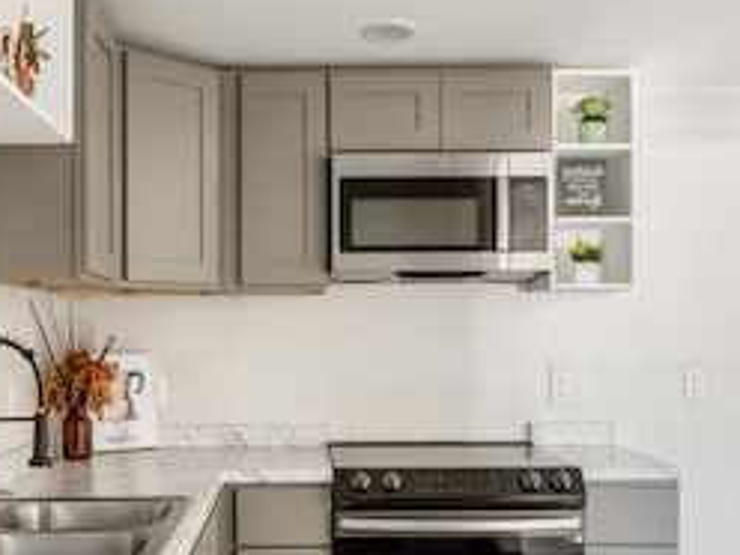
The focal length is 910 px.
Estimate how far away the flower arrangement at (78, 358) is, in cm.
292.2
